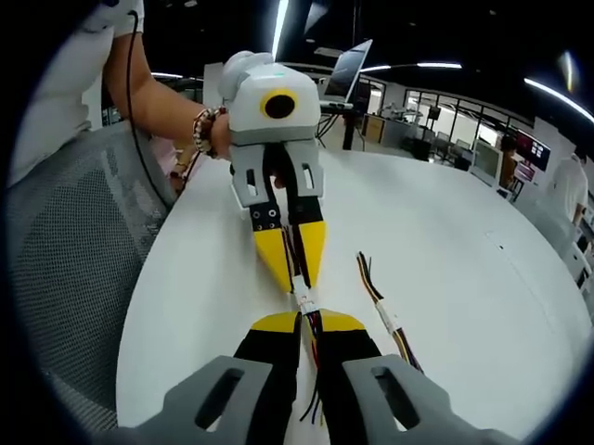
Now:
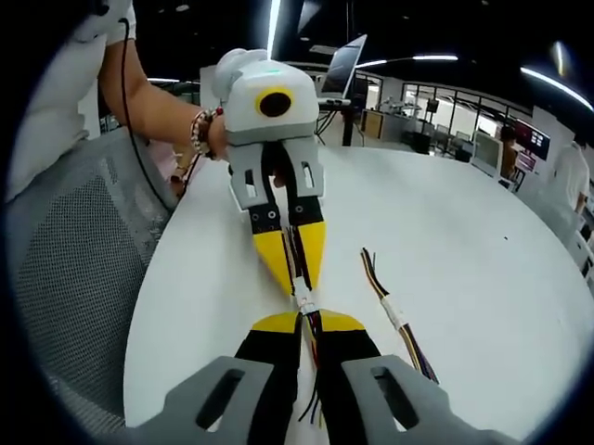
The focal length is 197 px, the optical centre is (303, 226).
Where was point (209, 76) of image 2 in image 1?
[214, 74]
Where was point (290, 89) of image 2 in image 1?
[295, 92]
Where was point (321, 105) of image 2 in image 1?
[323, 108]
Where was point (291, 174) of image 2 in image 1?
[292, 175]
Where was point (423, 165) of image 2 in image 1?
[422, 172]
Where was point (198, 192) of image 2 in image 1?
[197, 189]
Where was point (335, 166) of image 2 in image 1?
[335, 169]
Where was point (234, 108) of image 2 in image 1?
[239, 108]
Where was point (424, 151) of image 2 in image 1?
[424, 158]
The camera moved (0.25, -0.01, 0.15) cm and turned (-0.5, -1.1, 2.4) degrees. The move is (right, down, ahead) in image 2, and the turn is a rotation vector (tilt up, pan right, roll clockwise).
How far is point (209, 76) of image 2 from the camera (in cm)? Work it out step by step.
Same point in image 1: (214, 74)
Lens distortion: too large to triangulate
Depth by eye ≈ 383.0 cm
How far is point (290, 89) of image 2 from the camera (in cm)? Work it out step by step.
Same point in image 1: (295, 92)
Lens distortion: too large to triangulate
Depth by eye ≈ 11.3 cm
